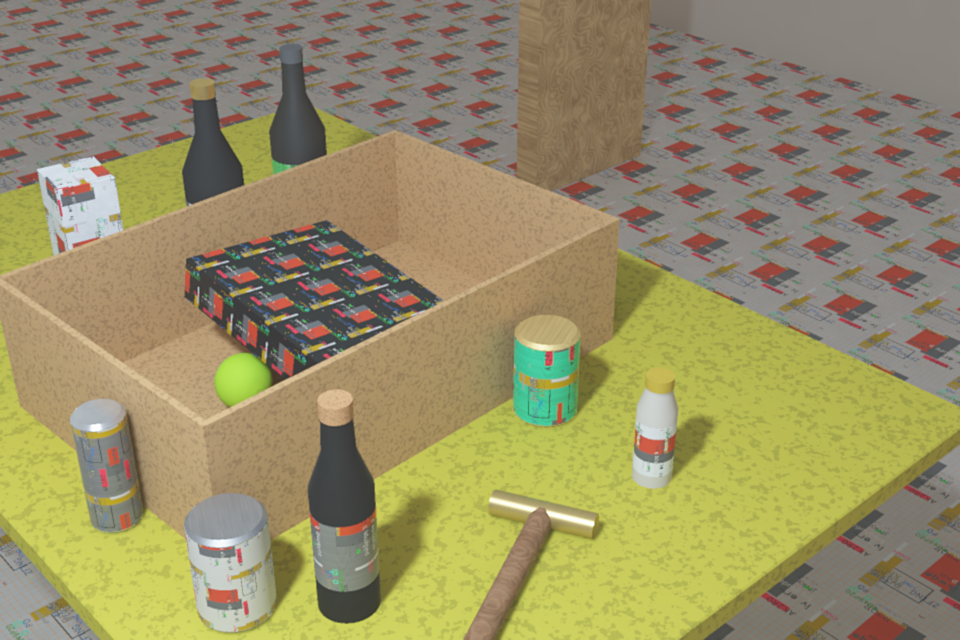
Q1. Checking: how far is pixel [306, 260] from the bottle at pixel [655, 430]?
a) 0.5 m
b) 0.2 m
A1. a) 0.5 m

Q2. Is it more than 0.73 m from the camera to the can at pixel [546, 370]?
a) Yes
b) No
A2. a) Yes

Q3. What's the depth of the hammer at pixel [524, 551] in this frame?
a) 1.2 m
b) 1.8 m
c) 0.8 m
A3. a) 1.2 m

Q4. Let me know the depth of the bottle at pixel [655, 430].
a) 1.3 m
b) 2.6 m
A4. a) 1.3 m

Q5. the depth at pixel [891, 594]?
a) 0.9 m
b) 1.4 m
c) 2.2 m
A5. c) 2.2 m

